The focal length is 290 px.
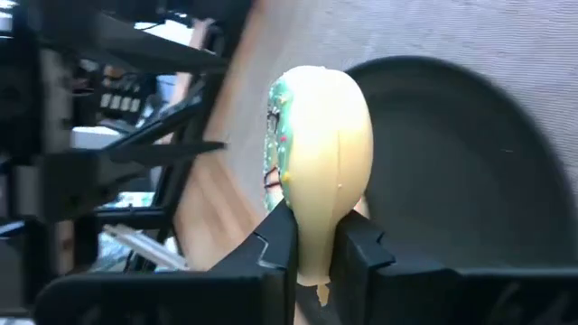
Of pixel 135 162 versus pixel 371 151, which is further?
pixel 135 162

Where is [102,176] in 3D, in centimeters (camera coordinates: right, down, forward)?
(-8.1, 0.6, 12.7)

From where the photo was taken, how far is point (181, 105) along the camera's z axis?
40.9 centimetres

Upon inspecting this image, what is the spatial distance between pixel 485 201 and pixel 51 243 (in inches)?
8.35

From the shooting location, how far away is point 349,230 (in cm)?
7.7

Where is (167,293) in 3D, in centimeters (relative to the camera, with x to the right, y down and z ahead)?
(-1.4, 1.5, 3.3)

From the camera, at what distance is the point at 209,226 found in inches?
16.38

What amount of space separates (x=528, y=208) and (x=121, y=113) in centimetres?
166.2

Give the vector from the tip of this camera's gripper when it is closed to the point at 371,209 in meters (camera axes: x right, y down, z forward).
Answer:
(0.048, 0.015, 0.099)

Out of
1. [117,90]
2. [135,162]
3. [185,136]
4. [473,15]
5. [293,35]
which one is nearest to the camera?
[135,162]

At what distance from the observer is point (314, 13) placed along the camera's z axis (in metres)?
0.276

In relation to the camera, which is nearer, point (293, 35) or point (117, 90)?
point (293, 35)

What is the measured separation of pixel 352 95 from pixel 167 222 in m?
0.501

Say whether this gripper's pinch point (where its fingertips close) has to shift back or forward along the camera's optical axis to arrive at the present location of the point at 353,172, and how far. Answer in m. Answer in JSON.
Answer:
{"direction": "back", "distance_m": 0.028}

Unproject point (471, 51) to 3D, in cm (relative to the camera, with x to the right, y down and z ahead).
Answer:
(10.7, -6.4, 16.9)

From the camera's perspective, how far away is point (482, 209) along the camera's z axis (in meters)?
0.156

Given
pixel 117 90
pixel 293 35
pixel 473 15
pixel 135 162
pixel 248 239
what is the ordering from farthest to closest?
pixel 117 90
pixel 293 35
pixel 473 15
pixel 135 162
pixel 248 239

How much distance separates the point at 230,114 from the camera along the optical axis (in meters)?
0.388

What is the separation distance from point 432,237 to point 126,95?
1591mm

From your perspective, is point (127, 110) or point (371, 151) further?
point (127, 110)

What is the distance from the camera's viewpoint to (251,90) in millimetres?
352

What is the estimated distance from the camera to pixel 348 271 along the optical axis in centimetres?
7.6

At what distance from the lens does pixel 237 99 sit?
1.240 ft

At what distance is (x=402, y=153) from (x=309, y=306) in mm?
134

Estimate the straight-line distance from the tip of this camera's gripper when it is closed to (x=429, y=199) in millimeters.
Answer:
102

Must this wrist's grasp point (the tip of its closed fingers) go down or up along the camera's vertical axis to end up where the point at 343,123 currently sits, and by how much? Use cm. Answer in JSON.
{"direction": "up", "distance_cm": 2.9}

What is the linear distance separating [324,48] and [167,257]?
1.289 ft
